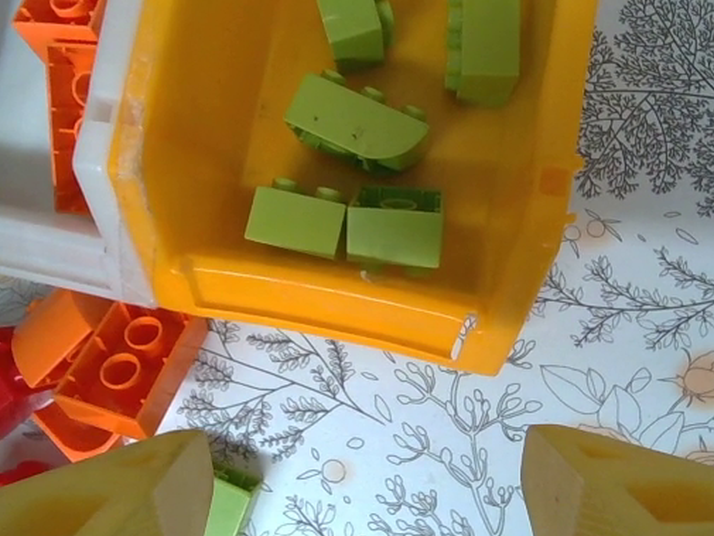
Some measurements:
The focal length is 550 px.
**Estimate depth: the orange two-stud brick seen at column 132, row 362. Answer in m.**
0.197

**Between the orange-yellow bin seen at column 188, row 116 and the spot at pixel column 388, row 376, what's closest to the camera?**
orange-yellow bin seen at column 188, row 116

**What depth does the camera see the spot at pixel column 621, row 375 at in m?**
0.206

